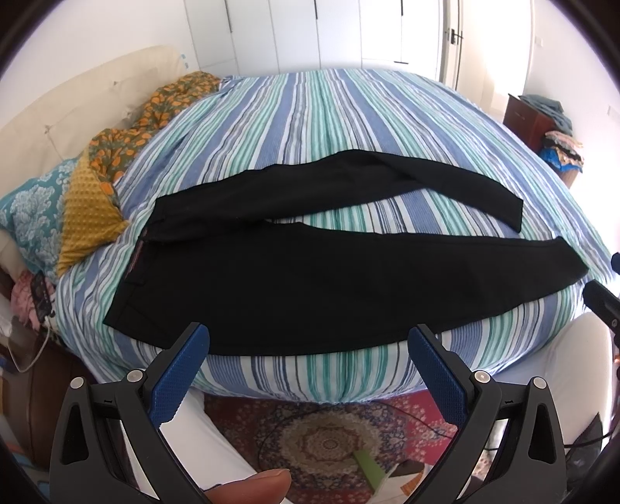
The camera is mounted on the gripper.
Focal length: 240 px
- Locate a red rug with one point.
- x=324, y=437
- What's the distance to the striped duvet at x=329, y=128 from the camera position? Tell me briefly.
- It's 62.3 centimeters away.
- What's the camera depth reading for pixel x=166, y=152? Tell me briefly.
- Somewhere near 60.9 centimeters.
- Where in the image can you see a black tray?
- I don't see any black tray in this image.
